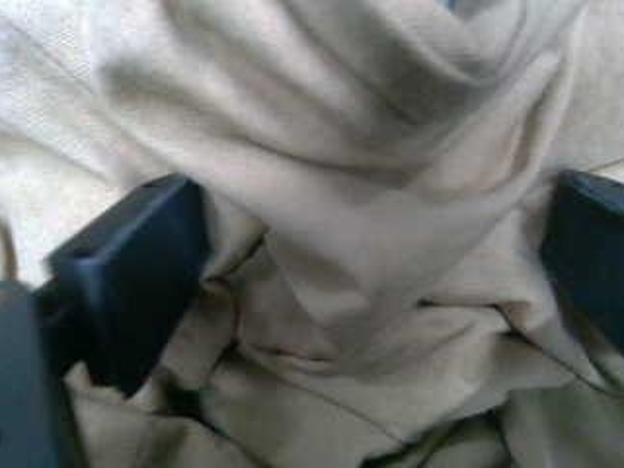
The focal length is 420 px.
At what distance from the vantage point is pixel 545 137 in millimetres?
72

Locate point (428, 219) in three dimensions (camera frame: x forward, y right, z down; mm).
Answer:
(67, 19, -2)

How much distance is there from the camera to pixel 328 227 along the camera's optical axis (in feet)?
0.216

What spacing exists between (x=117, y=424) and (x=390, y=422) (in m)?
0.059

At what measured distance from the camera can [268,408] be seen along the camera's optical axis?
9.3 cm

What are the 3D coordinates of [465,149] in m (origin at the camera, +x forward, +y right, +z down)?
(0.070, 0.026, -0.014)

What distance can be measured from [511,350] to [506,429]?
19 mm

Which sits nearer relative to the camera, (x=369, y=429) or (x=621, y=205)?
(x=621, y=205)

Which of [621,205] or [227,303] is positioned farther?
[227,303]

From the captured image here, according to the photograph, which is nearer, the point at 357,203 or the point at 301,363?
the point at 357,203

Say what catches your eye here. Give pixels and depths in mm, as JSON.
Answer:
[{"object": "cloth", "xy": [353, 125], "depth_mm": 54}]

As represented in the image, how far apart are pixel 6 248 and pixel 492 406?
11.2 cm

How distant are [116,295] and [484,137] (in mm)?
64

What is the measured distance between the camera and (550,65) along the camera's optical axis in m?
0.071

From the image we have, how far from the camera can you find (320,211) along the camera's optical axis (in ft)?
0.216

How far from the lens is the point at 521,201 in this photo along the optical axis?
0.075 metres

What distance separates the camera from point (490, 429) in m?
0.087

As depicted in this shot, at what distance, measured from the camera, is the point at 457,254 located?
0.227 ft
